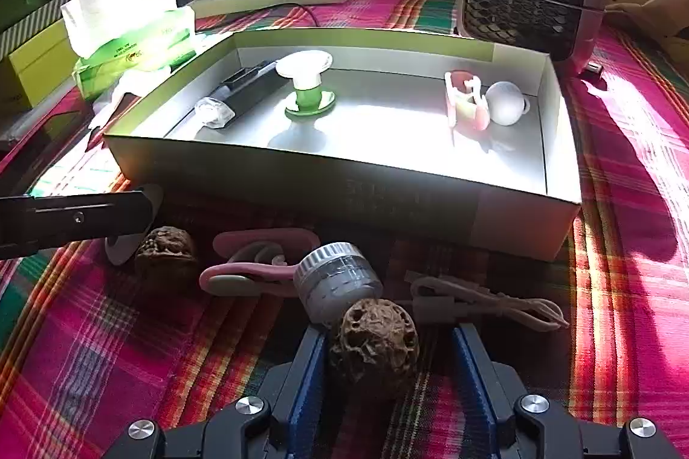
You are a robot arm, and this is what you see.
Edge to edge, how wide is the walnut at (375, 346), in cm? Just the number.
2.5

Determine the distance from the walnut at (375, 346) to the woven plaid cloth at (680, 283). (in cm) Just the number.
14.8

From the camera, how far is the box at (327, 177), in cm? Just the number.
13.9

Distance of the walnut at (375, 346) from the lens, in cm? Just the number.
9.8

